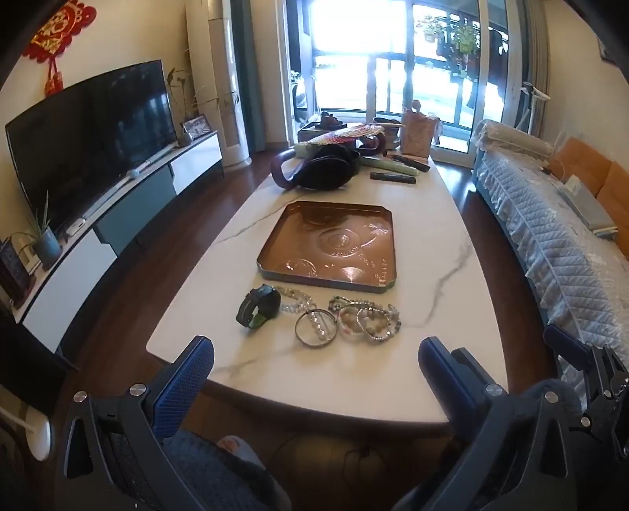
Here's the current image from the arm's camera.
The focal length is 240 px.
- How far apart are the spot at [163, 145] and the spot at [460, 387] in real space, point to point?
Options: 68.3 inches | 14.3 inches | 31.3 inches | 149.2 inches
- 68.3 inches
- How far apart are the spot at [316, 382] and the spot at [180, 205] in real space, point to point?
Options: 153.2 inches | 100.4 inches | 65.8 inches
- 65.8 inches
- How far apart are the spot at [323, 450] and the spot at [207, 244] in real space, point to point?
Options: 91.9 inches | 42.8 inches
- 42.8 inches
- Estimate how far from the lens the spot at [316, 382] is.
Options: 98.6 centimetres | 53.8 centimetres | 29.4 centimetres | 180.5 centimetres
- 29.4 centimetres
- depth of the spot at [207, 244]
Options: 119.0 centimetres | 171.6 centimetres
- 119.0 centimetres
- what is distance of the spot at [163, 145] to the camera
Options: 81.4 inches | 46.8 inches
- 46.8 inches
